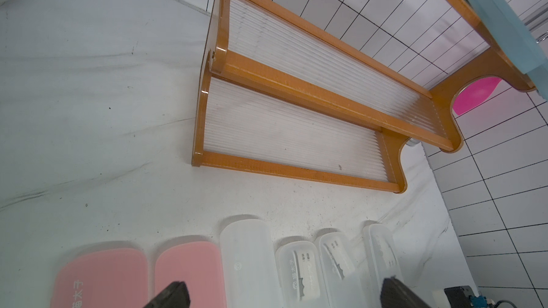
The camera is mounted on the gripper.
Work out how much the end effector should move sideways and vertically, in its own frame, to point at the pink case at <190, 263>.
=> Left by 0.107 metres and down by 0.121 metres.
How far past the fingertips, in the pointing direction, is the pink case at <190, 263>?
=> About 0.116 metres.
